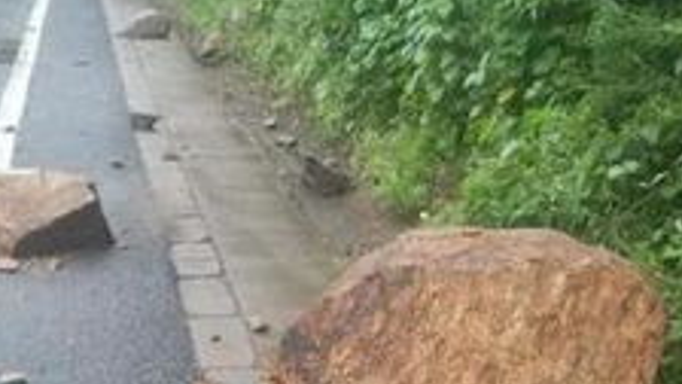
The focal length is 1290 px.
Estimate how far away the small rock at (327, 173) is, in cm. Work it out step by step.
Edge pixels: (301, 178), (353, 178)
Physical span ≈ 30.0 cm
Span in pixels = 353 - 301 = 52 px
Distance = focal length · physical span / span in pixels = 1290 · 30.0 / 52 = 744.2 cm
